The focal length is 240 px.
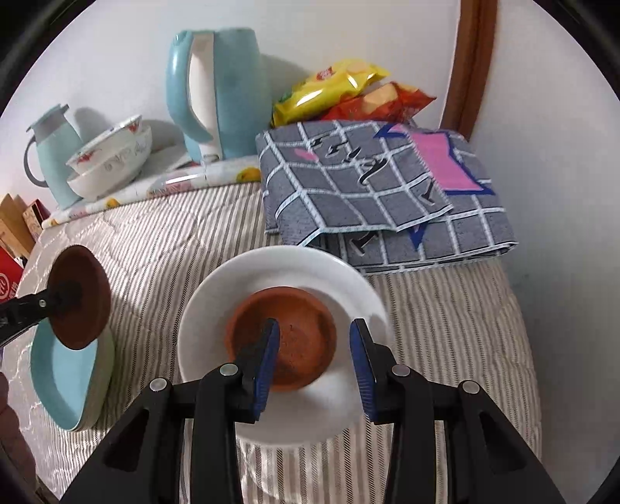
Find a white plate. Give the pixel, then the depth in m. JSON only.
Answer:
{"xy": [233, 295], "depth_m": 0.153}

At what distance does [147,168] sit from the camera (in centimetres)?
34.3

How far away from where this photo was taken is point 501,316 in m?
0.182

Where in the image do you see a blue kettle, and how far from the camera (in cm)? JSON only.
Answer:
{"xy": [217, 89], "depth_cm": 21.9}

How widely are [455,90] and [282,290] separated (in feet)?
1.618

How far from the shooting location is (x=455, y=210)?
0.214m

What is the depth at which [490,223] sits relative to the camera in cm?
19.4

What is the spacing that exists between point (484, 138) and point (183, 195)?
53.0cm

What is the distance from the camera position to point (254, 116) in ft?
0.896

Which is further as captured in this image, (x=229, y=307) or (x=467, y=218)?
(x=467, y=218)

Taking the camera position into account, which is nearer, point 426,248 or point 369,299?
point 369,299

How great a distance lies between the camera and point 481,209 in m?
0.203

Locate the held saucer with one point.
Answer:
(80, 297)

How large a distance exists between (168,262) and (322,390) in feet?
0.660

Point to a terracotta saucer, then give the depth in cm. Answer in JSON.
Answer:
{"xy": [295, 337], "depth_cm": 14.9}

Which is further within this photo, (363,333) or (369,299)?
(369,299)

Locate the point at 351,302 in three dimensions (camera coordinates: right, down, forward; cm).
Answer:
(2.3, 2.4, 14.6)

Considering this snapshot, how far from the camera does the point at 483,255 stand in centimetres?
20.5

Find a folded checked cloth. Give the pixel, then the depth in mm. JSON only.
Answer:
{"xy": [380, 186], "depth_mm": 224}

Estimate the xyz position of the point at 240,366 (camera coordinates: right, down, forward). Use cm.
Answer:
(-2.7, 3.7, 7.6)

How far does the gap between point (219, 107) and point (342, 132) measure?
0.160m

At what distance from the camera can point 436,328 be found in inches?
7.11
